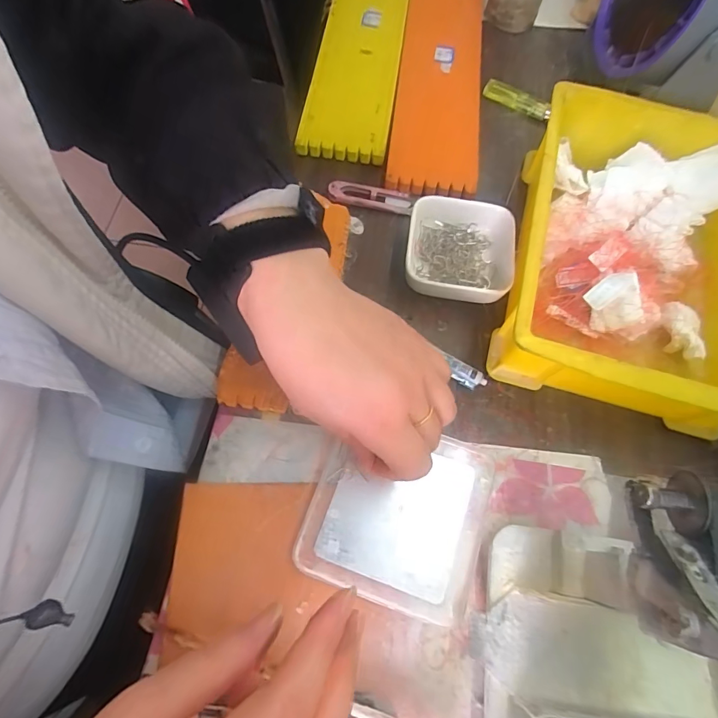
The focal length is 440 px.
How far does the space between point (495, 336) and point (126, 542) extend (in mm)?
323

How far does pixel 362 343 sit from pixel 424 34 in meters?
0.41

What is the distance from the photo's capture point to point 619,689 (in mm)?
237

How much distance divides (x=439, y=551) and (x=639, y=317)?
217 millimetres

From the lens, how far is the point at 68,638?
30.4 cm

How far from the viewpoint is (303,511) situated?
11.36 inches

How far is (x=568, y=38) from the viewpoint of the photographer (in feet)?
1.51

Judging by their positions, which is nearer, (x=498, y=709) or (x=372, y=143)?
(x=498, y=709)

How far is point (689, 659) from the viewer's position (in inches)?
9.51

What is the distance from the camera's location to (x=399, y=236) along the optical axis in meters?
0.36

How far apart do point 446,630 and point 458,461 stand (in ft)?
0.32

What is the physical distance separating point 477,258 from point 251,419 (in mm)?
217

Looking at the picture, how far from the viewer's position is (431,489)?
29.1 cm

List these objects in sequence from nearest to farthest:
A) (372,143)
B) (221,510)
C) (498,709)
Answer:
(498,709) → (221,510) → (372,143)

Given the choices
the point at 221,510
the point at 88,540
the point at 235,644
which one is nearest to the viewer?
the point at 235,644

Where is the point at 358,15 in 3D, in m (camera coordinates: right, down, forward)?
(0.001, -0.387, 0.472)

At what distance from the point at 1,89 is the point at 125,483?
0.884 feet

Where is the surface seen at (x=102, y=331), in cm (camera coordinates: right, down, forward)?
(-14.1, -1.6, 24.6)

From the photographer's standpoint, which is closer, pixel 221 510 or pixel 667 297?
pixel 221 510

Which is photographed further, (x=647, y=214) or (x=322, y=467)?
(x=647, y=214)

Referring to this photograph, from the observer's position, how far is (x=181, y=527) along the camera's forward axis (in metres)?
0.29

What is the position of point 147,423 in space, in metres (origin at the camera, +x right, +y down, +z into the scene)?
(-0.153, 0.045, 0.327)

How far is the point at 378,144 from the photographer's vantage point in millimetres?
391
